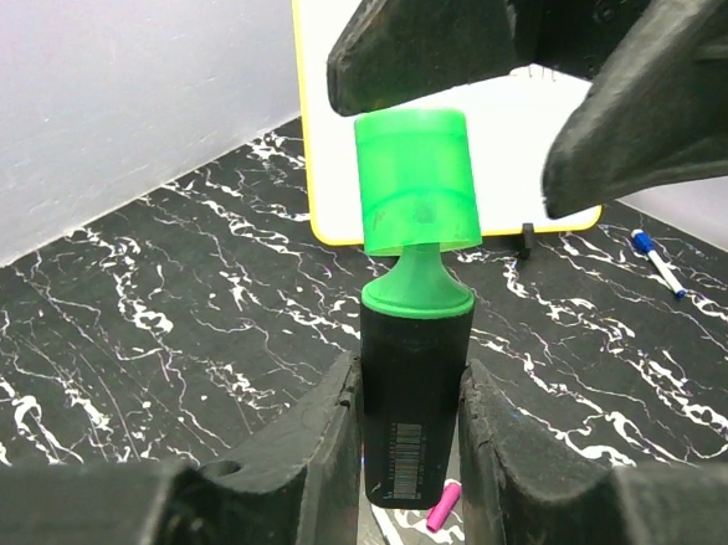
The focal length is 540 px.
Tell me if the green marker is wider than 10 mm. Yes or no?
Yes.
